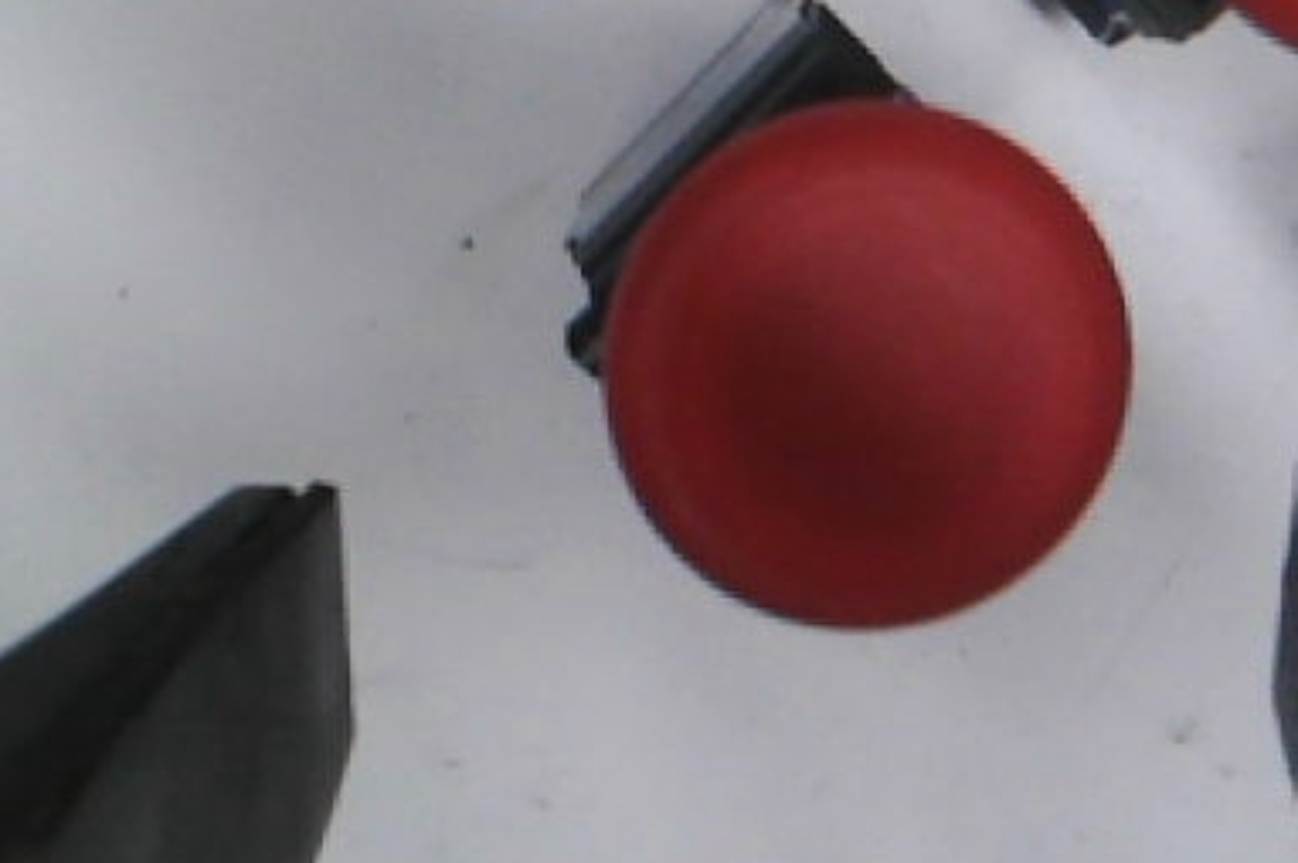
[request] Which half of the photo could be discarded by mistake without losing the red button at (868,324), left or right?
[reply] Left.
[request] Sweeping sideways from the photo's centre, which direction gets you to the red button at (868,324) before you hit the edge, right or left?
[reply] Right.
